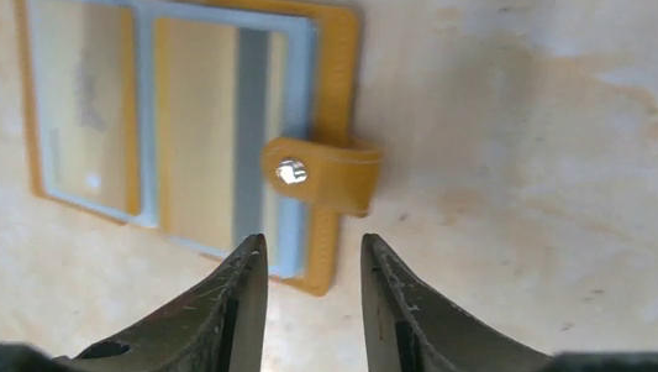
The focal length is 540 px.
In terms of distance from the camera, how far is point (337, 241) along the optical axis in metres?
0.195

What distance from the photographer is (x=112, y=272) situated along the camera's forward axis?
26.1 centimetres

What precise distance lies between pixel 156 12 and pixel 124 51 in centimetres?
2.2

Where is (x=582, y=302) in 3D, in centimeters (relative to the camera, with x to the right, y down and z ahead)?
(7.7, 3.5, 16.2)

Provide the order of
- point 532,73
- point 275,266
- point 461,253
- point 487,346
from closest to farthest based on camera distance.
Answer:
1. point 487,346
2. point 532,73
3. point 461,253
4. point 275,266

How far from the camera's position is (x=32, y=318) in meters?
0.306

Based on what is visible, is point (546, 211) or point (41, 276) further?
point (41, 276)

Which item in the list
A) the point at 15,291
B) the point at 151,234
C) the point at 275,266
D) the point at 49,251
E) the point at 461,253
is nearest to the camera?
the point at 461,253

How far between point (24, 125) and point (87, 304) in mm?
96

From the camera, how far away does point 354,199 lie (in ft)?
0.558

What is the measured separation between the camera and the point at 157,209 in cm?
22.1

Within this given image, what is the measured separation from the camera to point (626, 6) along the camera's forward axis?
0.440ft

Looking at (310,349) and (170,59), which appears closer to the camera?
(170,59)

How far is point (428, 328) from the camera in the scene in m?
0.084

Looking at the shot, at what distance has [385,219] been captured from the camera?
184 mm

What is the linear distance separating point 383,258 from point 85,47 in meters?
0.163

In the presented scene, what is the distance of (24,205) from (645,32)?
0.933 feet

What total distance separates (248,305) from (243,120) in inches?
3.96

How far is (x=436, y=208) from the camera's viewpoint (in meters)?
0.174

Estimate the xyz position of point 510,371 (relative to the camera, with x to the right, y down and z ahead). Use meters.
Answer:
(0.021, 0.021, 0.062)

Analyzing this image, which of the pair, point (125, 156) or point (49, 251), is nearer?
point (125, 156)

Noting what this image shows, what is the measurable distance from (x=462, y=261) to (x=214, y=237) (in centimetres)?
9.5

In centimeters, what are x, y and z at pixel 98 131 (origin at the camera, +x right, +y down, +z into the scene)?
(-9.6, -2.3, 22.2)
